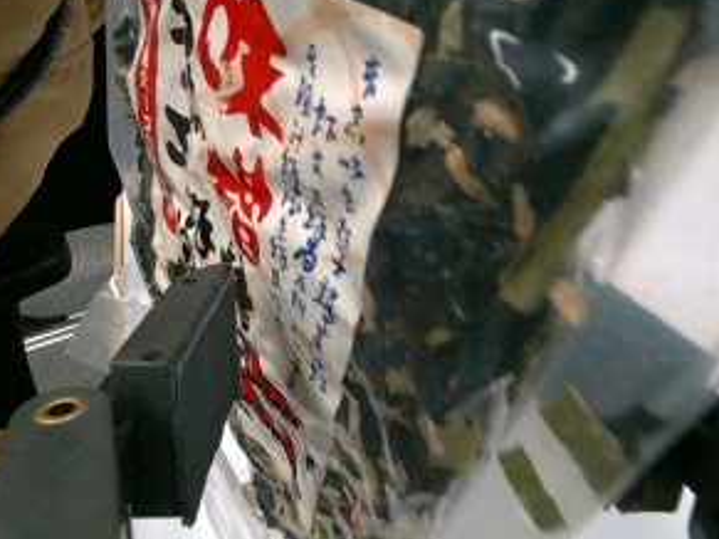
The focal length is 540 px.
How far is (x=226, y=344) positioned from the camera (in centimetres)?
10.6

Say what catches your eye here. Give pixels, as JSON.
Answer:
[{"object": "bag", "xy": [394, 211]}]

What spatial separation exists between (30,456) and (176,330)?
2.8cm

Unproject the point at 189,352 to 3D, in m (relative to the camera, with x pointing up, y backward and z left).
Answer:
(-0.013, -0.081, 0.026)

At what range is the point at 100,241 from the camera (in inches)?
60.18

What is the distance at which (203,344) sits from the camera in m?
0.088

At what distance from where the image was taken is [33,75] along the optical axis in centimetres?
28.9

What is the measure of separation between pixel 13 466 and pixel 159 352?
0.078 feet

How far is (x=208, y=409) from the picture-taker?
0.090 m

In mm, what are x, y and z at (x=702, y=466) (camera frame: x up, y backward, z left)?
(-27, -75, -47)

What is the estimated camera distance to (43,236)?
0.437 metres

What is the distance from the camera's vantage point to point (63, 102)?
12.65 inches

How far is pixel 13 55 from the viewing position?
0.275m
